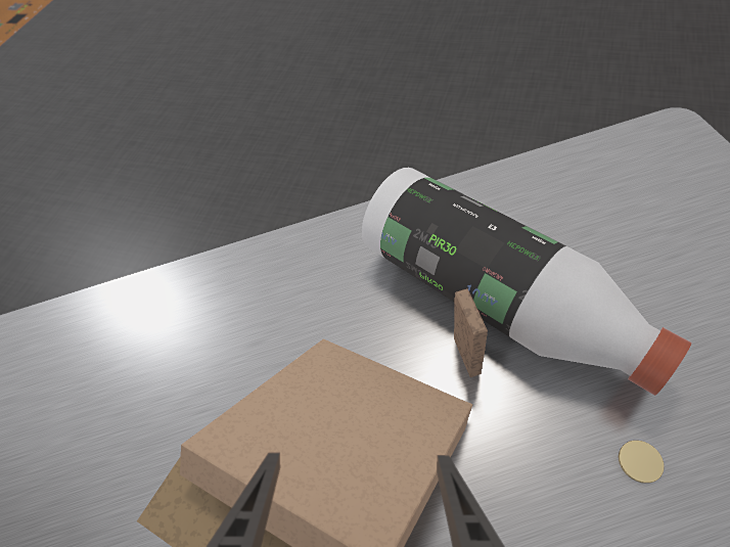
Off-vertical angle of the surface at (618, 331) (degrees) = 57
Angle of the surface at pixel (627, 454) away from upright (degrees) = 90
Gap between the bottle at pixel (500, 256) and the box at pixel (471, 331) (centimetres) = 0.5
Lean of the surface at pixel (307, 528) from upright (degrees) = 38
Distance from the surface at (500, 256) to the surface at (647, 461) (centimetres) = 12.0
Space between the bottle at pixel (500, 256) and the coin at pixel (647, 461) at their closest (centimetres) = 2.5
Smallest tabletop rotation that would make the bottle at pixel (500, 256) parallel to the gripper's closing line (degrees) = 41
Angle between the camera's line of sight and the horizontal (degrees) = 55
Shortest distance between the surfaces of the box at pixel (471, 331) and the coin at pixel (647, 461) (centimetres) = 7.4
